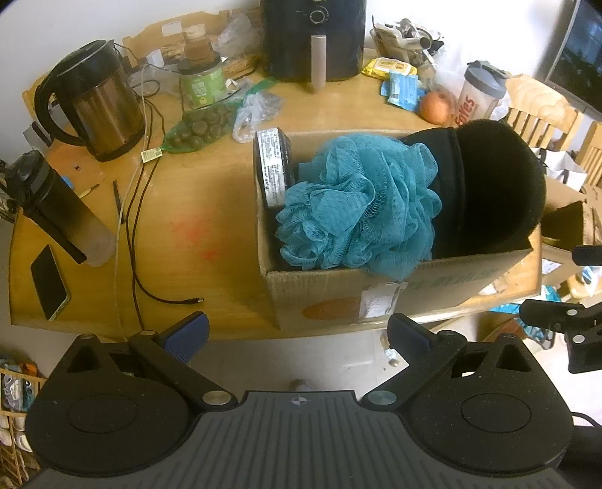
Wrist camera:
1. How far is the point at (200, 296) from me, looking through this camera, in inches?
about 14.5 inches
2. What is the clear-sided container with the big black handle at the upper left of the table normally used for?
Holding and pouring liquids
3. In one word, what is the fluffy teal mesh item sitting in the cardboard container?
Loofah
4. Say the depth of the spot at (196, 240). In inches, please.
about 16.0 inches
5. depth check: the point at (362, 462) beyond the point at (88, 325)?
no
6. Need to know if the spot at (272, 167) is further from the camera than the teal loofah at (358, 210).
yes
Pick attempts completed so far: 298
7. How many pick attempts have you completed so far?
298 pick attempts
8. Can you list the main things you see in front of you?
I see a wooden table with a cardboard box holding a teal loofah, a pitcher, bottles, a phone, cables, plastic bags and a black appliance, with wooden chairs nearby.
